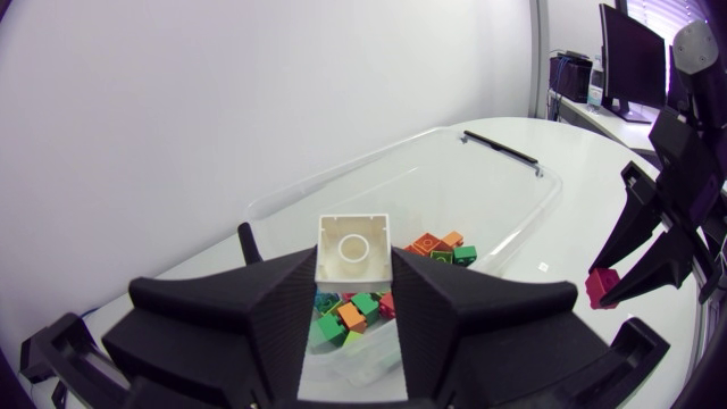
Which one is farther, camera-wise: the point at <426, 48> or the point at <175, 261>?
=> point at <426, 48>
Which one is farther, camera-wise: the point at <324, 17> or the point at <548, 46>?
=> point at <548, 46>
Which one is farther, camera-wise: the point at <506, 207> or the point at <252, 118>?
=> point at <252, 118>
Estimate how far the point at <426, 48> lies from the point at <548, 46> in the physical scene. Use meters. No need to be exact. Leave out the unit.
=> 0.49
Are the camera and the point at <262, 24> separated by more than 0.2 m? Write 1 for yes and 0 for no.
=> 1
